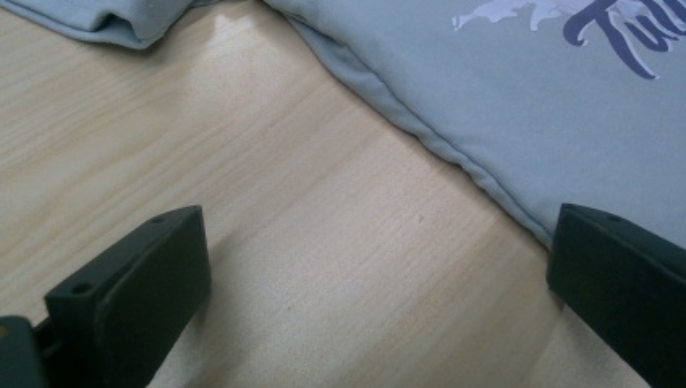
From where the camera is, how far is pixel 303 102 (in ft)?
0.407

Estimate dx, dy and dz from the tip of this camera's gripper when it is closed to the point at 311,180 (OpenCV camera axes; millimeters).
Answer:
(-20, -11, -3)

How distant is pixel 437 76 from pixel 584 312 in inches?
3.32

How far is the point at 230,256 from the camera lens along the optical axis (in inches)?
3.86

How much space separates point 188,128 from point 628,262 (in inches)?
4.87

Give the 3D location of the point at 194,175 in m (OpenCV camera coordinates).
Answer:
(-0.046, -0.006, 0.110)

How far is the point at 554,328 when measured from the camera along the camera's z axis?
0.292 feet

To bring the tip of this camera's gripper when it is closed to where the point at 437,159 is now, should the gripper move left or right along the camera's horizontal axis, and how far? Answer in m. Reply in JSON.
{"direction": "right", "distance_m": 0.020}

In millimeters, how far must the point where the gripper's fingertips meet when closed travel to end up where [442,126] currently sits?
36

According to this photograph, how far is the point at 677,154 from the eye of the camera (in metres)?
0.109

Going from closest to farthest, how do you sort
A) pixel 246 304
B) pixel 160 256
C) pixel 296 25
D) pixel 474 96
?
pixel 160 256, pixel 246 304, pixel 474 96, pixel 296 25

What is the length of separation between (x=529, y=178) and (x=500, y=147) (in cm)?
1.3

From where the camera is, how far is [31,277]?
0.313 feet

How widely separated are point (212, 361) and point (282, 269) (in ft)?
0.091

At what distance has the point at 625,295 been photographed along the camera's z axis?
66 millimetres

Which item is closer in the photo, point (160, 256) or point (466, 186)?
point (160, 256)

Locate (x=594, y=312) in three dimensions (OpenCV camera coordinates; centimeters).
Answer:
(5.3, 2.5, 7.3)

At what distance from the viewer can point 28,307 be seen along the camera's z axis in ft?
0.301

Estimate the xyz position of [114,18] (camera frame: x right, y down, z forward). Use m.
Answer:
(-0.088, -0.068, 0.135)

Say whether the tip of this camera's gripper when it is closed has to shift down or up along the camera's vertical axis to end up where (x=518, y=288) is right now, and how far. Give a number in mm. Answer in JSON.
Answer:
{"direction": "down", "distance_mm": 19}

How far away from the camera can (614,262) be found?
6.8 centimetres

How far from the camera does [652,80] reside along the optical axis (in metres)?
0.123

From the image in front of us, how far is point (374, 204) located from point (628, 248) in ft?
0.197

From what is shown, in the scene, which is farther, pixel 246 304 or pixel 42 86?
pixel 42 86

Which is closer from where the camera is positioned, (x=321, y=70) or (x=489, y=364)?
(x=489, y=364)

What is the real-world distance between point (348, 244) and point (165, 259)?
4.9cm

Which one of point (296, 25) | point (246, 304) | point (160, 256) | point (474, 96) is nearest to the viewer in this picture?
point (160, 256)
